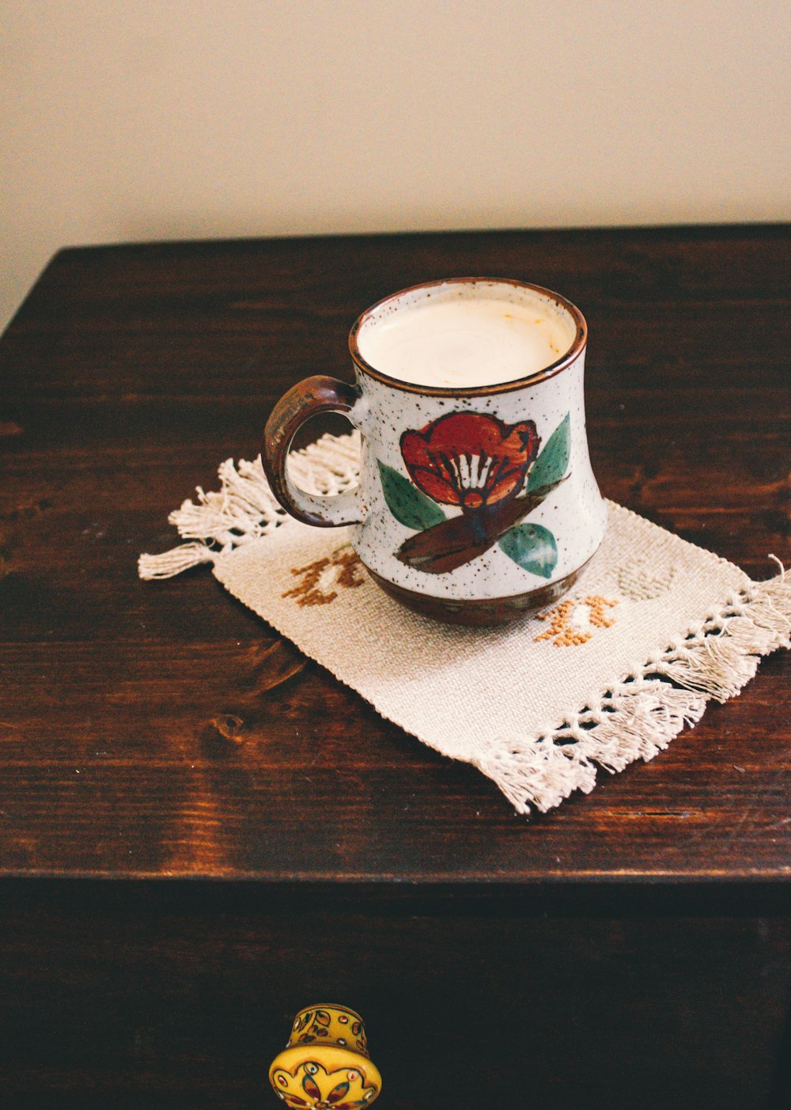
> What is the true 3D distance from the brown rim of mug near (x=473, y=388) to the milky drink near (x=468, y=336)?
Approximately 6.1 cm.
> Which is closer to where the photo was taken from, the mug base or pixel (x=241, y=520)?
Looks like the mug base.
> Camera distance of the ceramic mug near (x=458, y=471)?
50.0 cm or so.
> how much further is pixel (x=267, y=664) than the brown rim of mug near (x=473, y=388) from the cam
That's about 7.3 cm.
> distance from camera to the milky drink?
53.8 cm, roughly.
> What's the depth to the woven placemat?
Depth: 53.5 cm.
> i need the depth for pixel (x=288, y=923)
Roughly 50.3 cm from the viewpoint.
> What is the depth value of pixel (x=440, y=591)?
It's roughly 52.3 cm from the lens.
